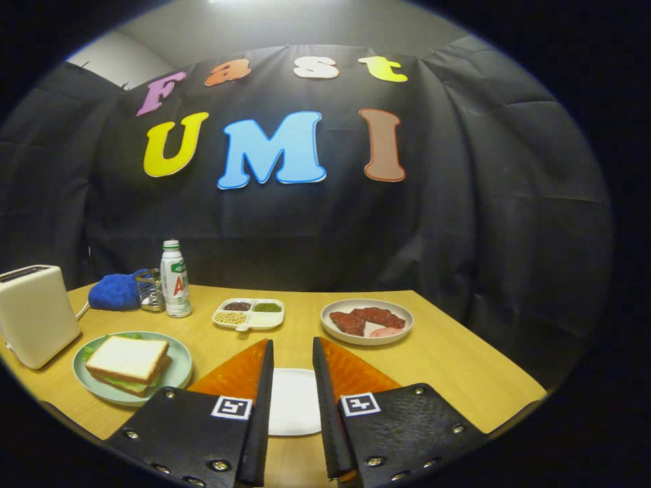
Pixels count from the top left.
Give me the range from the camera to the spot at pixel (326,259). Tell me briefly.
Approximately 69.8 centimeters.
Give the pixel coordinates of a small square black-and-white marker.
(231,408)
From where this photo was taken, how far away is the desk at (449,359)? Tell me briefly.
Maybe 30.3 centimeters.
I need to know which is nearer the camera, the spot at pixel (426,326) or the spot at pixel (202,179). Tell me briefly.
It looks like the spot at pixel (426,326) is nearer.
Where in the image can you see a plate?
(178,369)
